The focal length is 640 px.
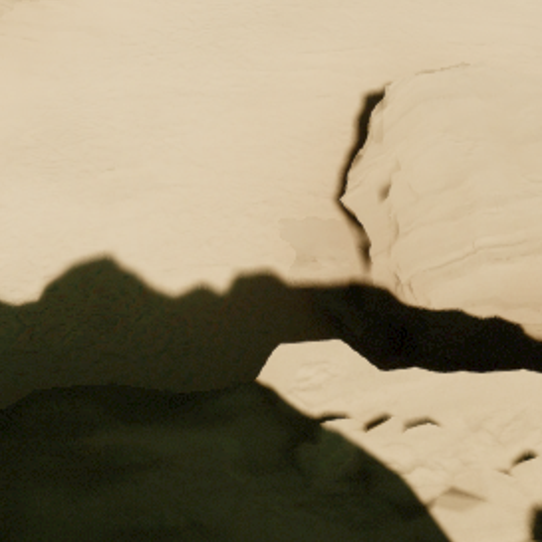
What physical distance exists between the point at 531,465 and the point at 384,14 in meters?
22.4

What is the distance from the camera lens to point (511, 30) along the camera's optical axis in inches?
1206

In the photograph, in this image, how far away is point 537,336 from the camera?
22.9 metres

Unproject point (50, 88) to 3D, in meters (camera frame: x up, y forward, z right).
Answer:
(7.21, 23.51, -8.74)

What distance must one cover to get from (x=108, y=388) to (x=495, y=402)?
23.7 ft

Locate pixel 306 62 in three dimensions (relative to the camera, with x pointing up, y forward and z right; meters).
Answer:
(8.97, 26.26, 1.51)

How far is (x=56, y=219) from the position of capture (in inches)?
860

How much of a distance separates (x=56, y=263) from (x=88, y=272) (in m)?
1.15

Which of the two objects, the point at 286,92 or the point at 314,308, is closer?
the point at 314,308

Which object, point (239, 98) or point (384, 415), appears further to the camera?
point (239, 98)

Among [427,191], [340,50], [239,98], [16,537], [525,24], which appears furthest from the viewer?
[525,24]

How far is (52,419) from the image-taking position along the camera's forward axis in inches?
458

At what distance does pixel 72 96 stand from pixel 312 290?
11.8 meters

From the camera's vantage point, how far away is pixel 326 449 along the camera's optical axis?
12020 mm

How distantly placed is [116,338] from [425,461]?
37.8 feet

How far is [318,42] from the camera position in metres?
26.8

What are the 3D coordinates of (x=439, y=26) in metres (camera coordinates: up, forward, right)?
(11.59, 29.21, 7.92)

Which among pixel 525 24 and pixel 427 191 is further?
pixel 525 24

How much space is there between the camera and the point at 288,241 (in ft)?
75.8

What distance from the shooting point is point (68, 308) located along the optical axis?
20.9 m

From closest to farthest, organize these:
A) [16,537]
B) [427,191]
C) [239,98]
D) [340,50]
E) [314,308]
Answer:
[16,537] → [427,191] → [314,308] → [239,98] → [340,50]

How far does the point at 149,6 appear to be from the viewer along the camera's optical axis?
25.8 m

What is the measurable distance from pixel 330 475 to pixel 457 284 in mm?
10565
